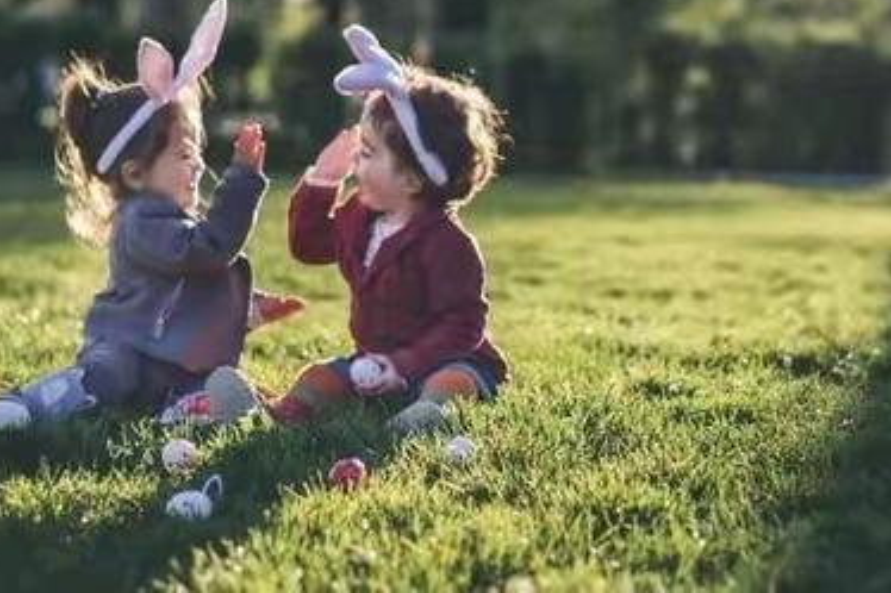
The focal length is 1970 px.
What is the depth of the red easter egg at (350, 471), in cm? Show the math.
Endpoints: (328, 473), (367, 473)
Physical size ~ 10.1 cm
Size in the image = 367 - 328 = 39 px
Depth = focal length * physical size / size in the image = 1970 * 10.1 / 39 = 510.2 cm
